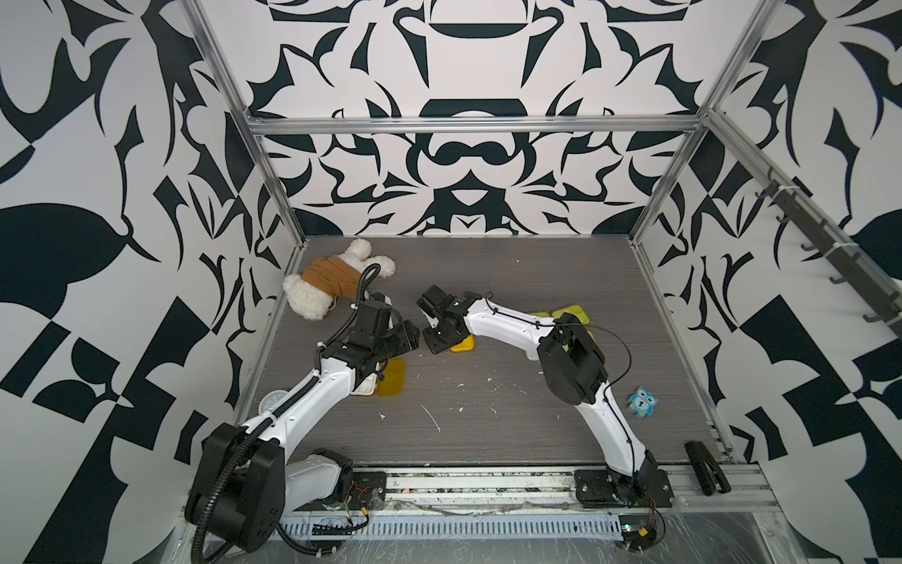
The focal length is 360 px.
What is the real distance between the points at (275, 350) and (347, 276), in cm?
27.7
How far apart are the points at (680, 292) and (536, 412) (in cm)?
57.9
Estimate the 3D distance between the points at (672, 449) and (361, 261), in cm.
93.7
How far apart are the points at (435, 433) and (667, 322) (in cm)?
77.2
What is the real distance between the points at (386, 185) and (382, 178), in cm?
2.8
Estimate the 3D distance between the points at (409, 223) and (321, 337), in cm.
65.2
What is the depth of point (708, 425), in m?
0.87
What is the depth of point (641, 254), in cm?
126.4
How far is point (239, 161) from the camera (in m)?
0.99
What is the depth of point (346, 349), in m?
0.62
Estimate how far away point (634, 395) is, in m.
0.88
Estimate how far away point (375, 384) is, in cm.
89.5
